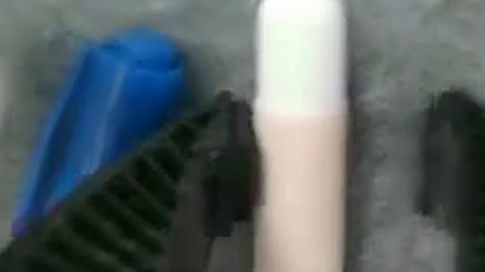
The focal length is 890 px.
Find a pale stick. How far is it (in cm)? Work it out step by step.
Location: (300, 136)
Opposite edges: (254, 232), (344, 236)
Size in pixels = √((344 - 254)² + (236 - 232)²) = 90 px
True size ≈ 1.2 cm
Depth = focal length · true size / size in pixels = 890 · 1.2 / 90 = 11.9 cm
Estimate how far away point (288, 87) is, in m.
0.109
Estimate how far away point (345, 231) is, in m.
0.120
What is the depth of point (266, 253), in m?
0.114
